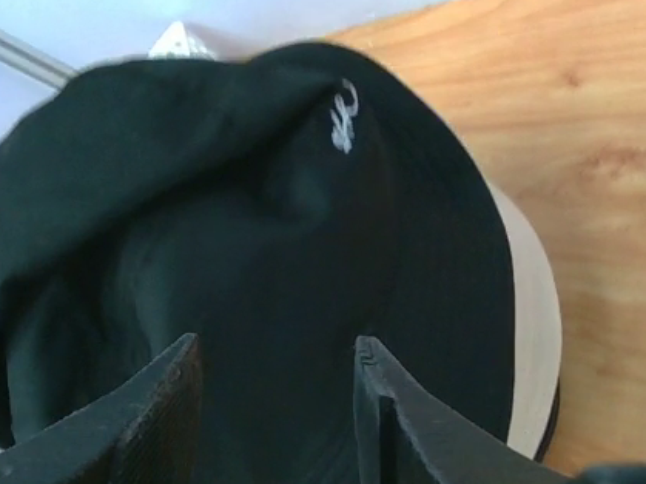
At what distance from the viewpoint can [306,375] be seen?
212mm

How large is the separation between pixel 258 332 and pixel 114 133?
0.079m

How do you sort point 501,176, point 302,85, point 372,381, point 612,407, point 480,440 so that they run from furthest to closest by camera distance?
1. point 501,176
2. point 612,407
3. point 302,85
4. point 372,381
5. point 480,440

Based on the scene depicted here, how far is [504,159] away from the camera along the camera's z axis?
0.451 m

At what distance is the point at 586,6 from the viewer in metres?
0.446

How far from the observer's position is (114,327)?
0.217 meters

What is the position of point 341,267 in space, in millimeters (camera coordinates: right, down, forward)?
(6, 8, 216)

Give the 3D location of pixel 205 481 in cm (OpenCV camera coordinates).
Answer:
(-3.8, 7.8, 21.2)

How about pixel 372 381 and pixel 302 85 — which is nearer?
pixel 372 381

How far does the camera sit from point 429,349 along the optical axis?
22.9 centimetres

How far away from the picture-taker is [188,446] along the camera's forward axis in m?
0.124

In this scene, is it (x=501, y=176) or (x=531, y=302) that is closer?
(x=531, y=302)

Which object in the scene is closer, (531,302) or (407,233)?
(407,233)

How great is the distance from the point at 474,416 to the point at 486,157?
27.3 cm

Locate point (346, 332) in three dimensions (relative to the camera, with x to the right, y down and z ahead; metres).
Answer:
(0.008, 0.030, 0.219)

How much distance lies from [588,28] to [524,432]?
0.298m

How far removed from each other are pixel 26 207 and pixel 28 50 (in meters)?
0.780

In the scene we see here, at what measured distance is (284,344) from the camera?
209mm

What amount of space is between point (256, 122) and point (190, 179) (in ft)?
0.095

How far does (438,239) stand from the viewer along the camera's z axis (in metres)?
0.241

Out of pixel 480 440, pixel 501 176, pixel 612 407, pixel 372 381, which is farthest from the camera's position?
pixel 501 176

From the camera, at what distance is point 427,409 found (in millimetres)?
100

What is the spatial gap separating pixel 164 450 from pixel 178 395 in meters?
0.013
